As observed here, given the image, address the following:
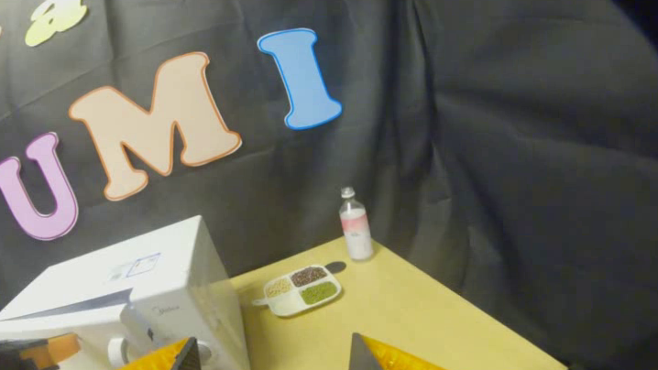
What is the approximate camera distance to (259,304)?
1.890 feet

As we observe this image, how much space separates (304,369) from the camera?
1.239 feet

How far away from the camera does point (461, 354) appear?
335 mm

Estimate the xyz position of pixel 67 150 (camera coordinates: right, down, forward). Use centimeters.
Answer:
(-62.8, -12.7, 51.3)

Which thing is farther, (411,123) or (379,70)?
(411,123)

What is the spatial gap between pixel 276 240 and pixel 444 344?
21.08 inches

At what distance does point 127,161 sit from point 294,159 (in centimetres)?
41.9

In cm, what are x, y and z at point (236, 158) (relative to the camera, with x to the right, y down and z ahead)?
(-22.0, -7.5, 69.4)

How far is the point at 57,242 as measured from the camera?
531 mm

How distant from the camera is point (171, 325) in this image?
27.3cm

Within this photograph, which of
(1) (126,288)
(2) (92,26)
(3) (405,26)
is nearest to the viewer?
(1) (126,288)

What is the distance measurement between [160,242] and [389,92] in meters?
0.726

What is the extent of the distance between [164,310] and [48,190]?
0.605 meters

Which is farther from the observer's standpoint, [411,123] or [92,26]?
[411,123]

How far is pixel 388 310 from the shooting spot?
1.612ft

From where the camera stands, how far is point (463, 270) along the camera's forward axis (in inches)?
38.33

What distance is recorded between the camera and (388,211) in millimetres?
887

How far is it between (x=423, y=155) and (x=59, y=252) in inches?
44.80

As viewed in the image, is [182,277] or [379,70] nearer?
[182,277]

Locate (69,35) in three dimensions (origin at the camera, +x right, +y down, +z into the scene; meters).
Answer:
(-0.644, -0.513, 0.452)

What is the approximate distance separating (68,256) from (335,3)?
1.120 meters

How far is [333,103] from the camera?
30.00 inches

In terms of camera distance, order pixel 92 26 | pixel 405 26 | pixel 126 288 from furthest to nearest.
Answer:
pixel 405 26
pixel 92 26
pixel 126 288
